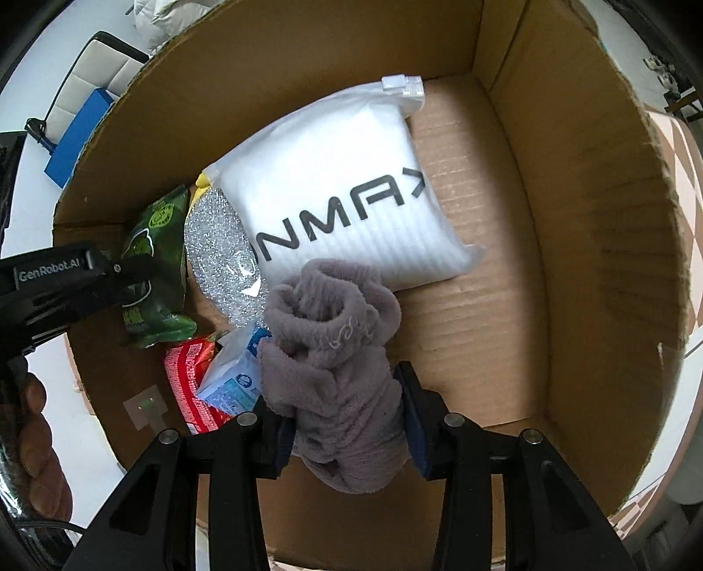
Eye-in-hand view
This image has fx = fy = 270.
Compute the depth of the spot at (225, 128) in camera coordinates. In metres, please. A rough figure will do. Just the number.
0.13
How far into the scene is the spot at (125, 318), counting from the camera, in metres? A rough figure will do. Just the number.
0.15
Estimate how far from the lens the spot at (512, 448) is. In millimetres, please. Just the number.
62
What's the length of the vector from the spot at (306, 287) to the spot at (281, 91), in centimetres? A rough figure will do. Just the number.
11
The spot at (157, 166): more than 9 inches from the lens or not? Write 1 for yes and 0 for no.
0
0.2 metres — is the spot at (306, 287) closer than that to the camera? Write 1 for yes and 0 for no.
1
